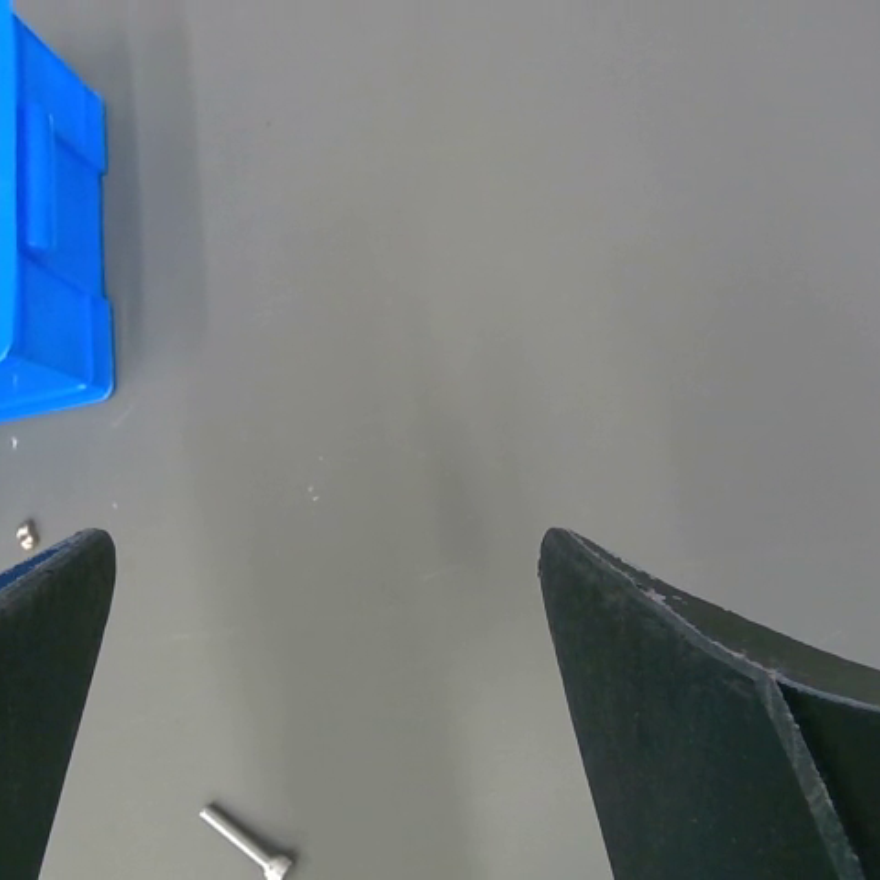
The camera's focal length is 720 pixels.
From which side should air be blown at the small nut at (26,532) to move it toward the photo's middle, left or right? Left
Seen by the camera, which item is not farther left, the small nut at (26,532) or the screw at (259,853)? The screw
To set a sponge in the opposite half of the image from the screw at (259,853), should the robot put it in the right or left half? Right
